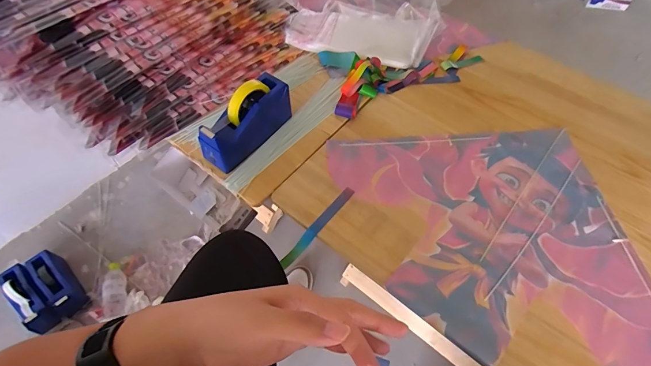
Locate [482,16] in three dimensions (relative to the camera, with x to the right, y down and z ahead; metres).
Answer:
(0.806, -0.858, 1.819)

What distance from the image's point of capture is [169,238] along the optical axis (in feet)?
3.690

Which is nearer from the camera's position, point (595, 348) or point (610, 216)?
point (595, 348)

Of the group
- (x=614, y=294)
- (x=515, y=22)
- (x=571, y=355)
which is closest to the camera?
(x=571, y=355)

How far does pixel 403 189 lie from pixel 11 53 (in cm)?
81.5

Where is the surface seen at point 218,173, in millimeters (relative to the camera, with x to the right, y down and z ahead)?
(-214, -19, 682)

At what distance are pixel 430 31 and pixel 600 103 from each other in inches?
16.70

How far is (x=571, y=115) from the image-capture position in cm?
80.4

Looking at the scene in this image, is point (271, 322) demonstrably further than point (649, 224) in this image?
No

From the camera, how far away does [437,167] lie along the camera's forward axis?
704 millimetres

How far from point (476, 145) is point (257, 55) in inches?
21.59

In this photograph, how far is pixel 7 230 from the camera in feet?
3.493

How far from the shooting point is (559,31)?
181.0 centimetres

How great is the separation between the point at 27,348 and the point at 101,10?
65.1cm

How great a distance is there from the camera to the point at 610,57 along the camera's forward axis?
1.668m

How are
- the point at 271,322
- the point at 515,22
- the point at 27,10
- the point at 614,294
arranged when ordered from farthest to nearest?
1. the point at 515,22
2. the point at 27,10
3. the point at 614,294
4. the point at 271,322

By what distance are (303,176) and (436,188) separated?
0.262 m

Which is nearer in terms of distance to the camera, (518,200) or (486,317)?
(486,317)

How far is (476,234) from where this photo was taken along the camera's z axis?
627 millimetres

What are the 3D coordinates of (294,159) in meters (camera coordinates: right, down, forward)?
(-0.065, -0.048, 0.711)

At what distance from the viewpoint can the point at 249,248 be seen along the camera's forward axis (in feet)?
2.003

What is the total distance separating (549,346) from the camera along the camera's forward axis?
1.730ft

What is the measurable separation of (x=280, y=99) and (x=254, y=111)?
65mm
